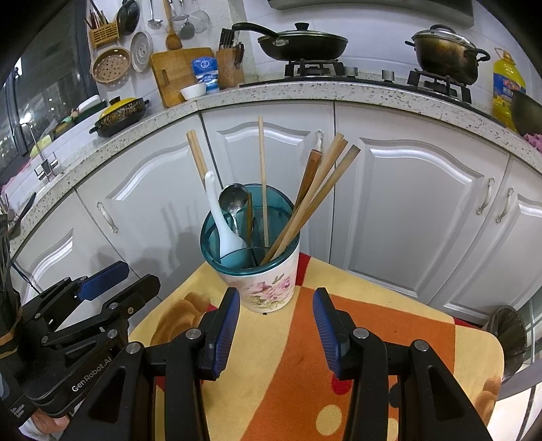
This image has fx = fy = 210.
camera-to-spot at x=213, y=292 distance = 33.2 centimeters
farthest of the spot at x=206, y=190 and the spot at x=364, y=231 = the spot at x=364, y=231
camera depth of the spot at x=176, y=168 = 59.4 centimeters
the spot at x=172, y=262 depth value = 69.5 centimeters
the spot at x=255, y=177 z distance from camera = 67.8 centimeters
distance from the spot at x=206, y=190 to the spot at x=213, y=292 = 17.9 centimeters
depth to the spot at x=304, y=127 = 46.2 centimeters
